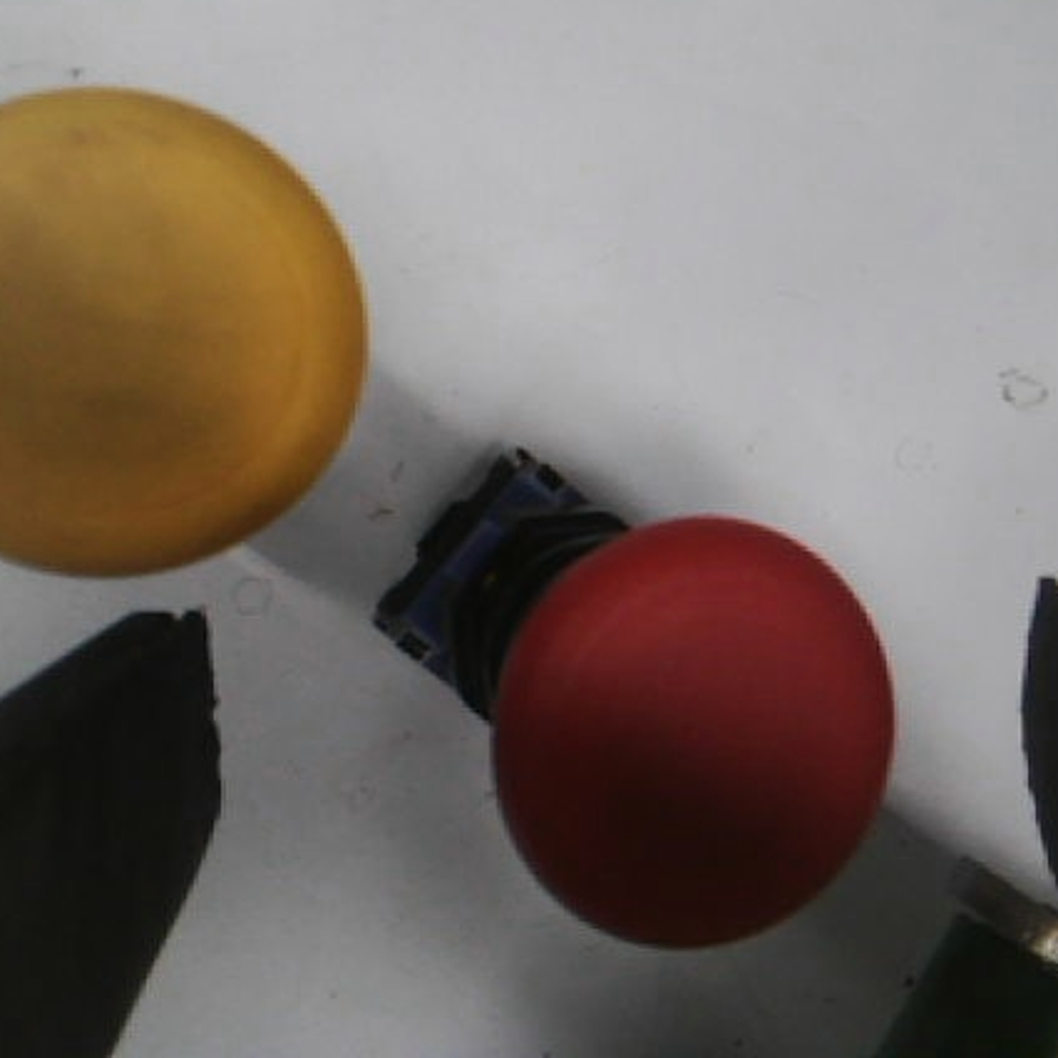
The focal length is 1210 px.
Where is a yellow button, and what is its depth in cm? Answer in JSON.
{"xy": [103, 336], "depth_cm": 9.3}
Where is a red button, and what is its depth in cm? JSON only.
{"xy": [694, 716], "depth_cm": 10.9}
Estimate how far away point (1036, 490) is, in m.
0.21
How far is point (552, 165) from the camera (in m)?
0.18
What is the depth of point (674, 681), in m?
0.11
